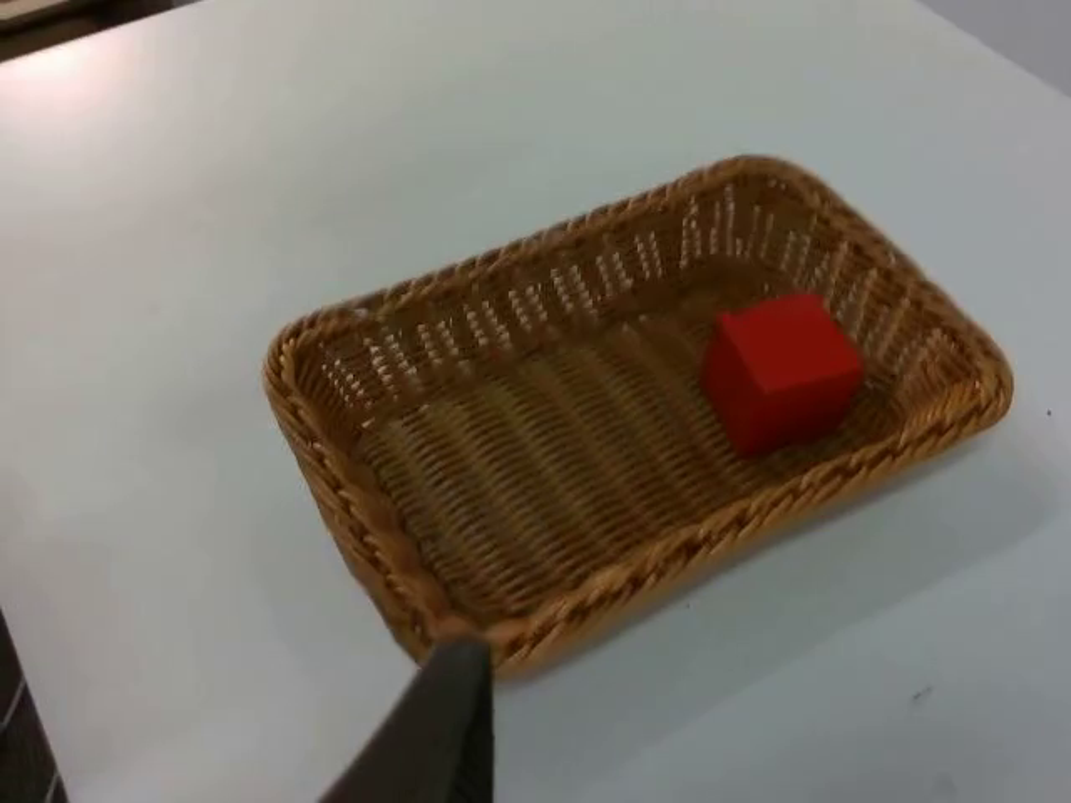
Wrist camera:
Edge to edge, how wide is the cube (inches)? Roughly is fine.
3
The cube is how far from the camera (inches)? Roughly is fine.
17
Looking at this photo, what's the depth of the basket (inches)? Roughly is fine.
19
